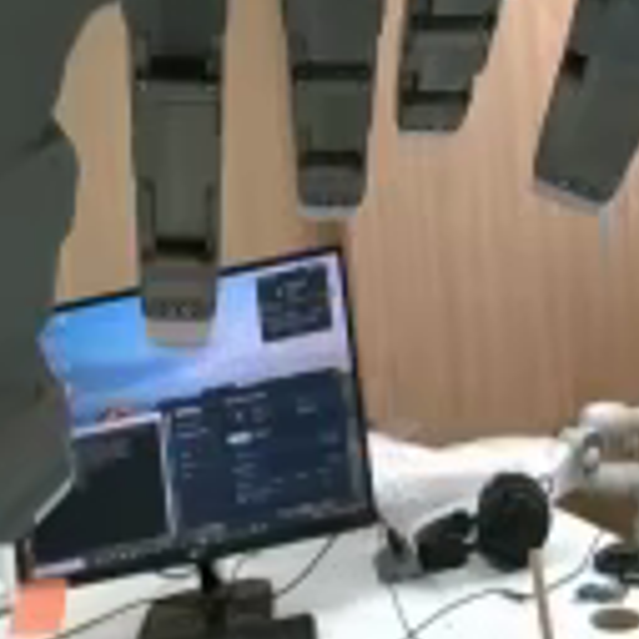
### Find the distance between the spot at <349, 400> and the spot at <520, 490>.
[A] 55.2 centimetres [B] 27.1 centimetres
[B] 27.1 centimetres

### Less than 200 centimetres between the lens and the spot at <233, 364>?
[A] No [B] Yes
[B] Yes

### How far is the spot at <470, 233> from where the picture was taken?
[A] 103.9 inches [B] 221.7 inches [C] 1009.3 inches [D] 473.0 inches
[A] 103.9 inches

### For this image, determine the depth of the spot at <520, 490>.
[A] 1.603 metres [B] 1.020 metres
[B] 1.020 metres

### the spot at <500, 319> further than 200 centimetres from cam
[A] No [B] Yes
[B] Yes

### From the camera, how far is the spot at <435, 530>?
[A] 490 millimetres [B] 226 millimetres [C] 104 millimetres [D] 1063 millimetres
[D] 1063 millimetres

